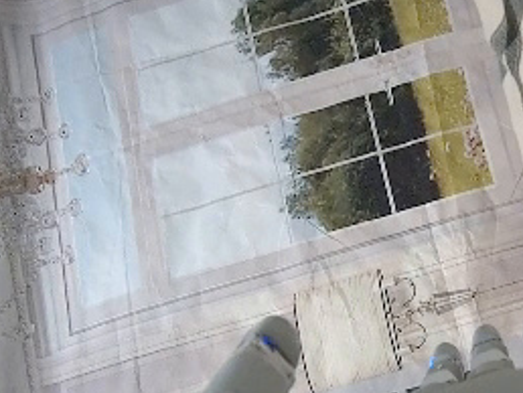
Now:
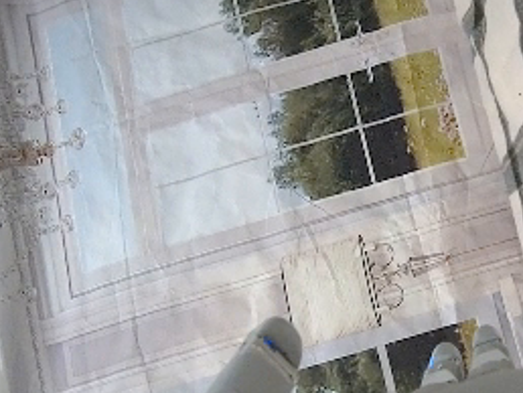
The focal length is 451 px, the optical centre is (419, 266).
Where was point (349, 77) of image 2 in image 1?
[368, 99]
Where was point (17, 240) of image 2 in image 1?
[15, 272]
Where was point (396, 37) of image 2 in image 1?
[417, 56]
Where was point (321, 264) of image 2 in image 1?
[336, 300]
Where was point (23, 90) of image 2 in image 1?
[25, 114]
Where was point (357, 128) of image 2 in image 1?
[376, 153]
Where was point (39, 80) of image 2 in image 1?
[42, 103]
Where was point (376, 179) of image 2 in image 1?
[396, 208]
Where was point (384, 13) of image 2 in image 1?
[405, 30]
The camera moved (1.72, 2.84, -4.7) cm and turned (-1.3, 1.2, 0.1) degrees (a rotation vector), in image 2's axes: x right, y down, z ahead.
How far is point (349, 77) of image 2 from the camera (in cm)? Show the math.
Same point in image 1: (368, 99)
Lens distortion: small, but non-square pixels can throw off triangulation
Depth by eye ≈ 60.8 cm
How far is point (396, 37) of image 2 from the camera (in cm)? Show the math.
Same point in image 1: (417, 56)
Lens distortion: small, but non-square pixels can throw off triangulation
Depth by eye ≈ 61.1 cm
